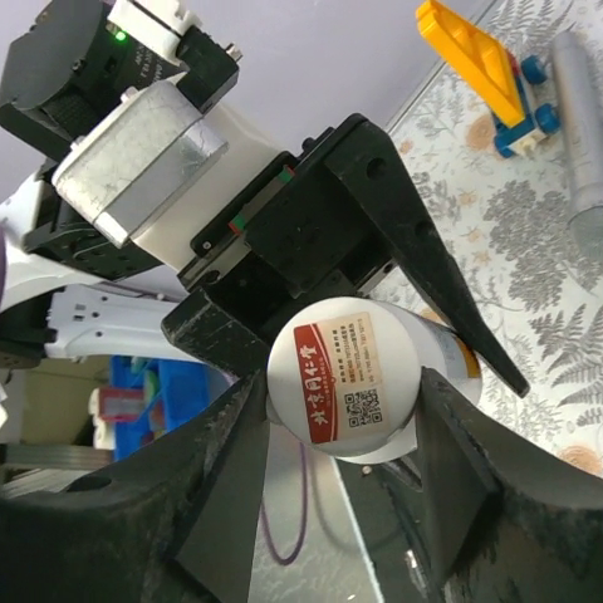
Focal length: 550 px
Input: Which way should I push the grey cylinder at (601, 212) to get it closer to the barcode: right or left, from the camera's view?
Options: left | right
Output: left
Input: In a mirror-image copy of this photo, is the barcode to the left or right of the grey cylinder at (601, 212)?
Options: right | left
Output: right
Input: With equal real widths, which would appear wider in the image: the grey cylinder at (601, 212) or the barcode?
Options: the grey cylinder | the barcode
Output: the barcode
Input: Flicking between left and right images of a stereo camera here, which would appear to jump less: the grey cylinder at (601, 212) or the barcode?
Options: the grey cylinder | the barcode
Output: the grey cylinder
